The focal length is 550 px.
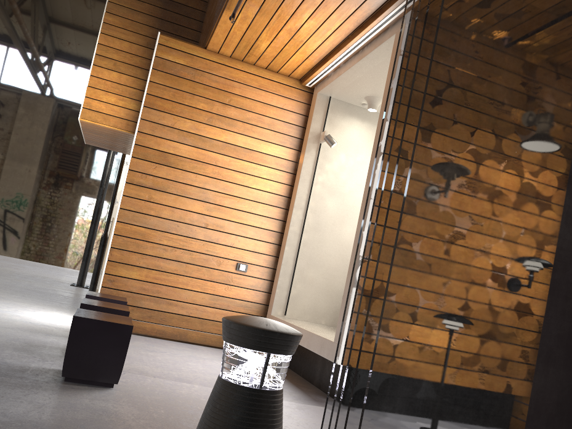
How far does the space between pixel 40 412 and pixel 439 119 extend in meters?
2.21

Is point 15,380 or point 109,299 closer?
point 15,380

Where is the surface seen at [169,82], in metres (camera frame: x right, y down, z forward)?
(-1.20, -1.36, 5.71)

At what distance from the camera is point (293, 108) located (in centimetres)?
611

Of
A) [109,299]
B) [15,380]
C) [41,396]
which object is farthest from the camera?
[109,299]

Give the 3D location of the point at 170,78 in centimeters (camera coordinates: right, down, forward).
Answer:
(-119, -140, 572)

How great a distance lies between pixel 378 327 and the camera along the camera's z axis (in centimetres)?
137

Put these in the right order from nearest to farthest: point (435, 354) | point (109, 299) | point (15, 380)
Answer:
point (435, 354) < point (15, 380) < point (109, 299)

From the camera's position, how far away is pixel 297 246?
19.2 feet

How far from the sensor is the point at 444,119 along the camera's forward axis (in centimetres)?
145

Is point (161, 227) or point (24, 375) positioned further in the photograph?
point (161, 227)

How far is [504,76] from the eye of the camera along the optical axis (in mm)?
1513

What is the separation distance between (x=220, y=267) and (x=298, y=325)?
118cm

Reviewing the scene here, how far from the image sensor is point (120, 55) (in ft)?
22.1

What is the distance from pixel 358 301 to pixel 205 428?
621 mm

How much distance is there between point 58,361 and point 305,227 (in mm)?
2992

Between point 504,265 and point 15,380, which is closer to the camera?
point 504,265

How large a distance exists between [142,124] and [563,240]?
4.75 meters

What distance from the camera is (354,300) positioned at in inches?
60.5

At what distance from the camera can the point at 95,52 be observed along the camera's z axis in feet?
21.8

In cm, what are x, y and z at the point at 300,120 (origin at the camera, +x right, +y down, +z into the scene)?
(16, -104, 613)

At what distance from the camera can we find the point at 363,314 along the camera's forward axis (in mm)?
1493

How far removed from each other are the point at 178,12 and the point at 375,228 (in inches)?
245
